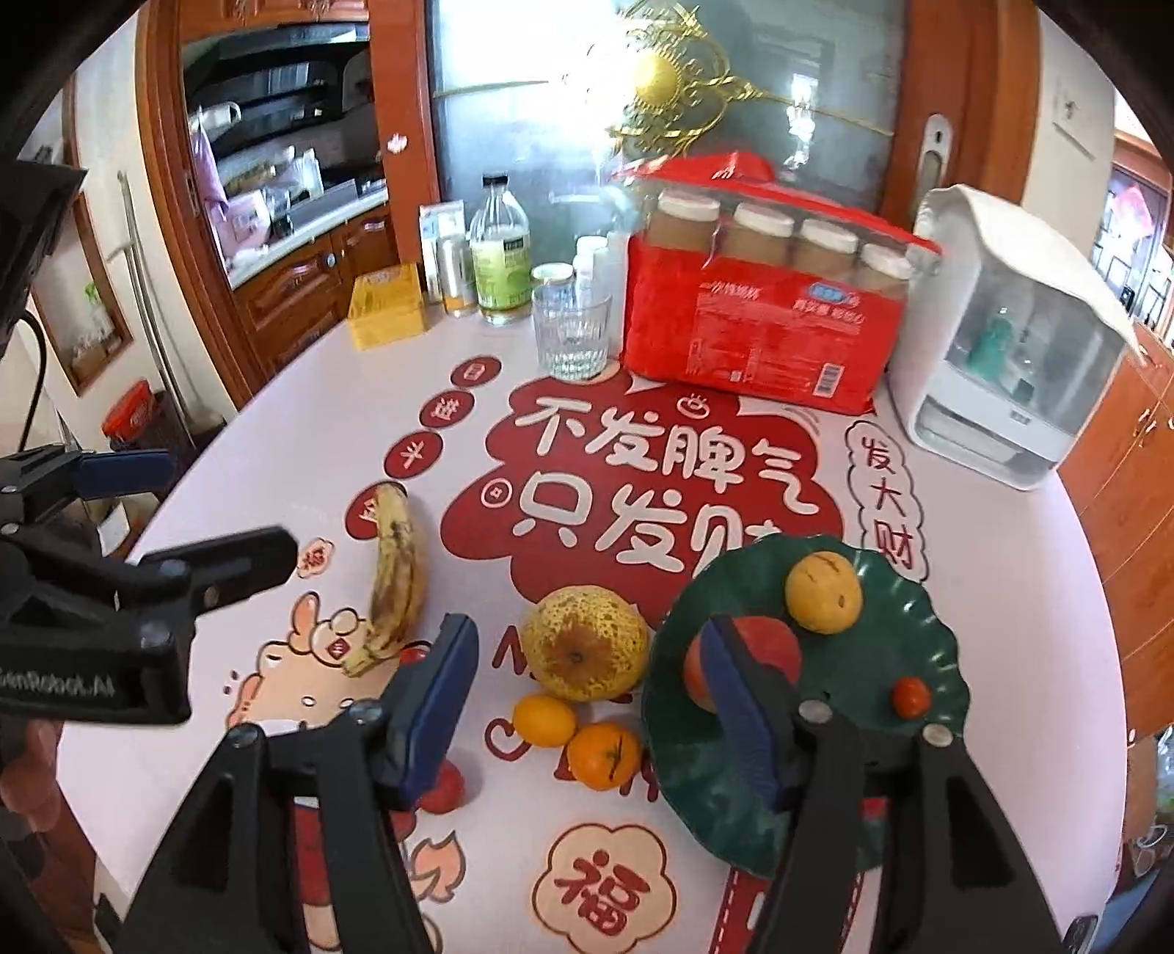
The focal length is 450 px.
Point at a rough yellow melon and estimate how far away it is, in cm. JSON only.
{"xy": [588, 643], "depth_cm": 22.6}
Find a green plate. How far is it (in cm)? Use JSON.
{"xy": [856, 679], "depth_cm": 24.7}
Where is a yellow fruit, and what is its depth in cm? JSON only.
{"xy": [824, 591], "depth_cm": 24.7}
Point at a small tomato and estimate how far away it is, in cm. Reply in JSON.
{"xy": [910, 696], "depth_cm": 21.8}
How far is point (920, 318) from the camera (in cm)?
35.4
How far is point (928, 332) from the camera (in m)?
0.34
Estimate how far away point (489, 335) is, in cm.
52.2
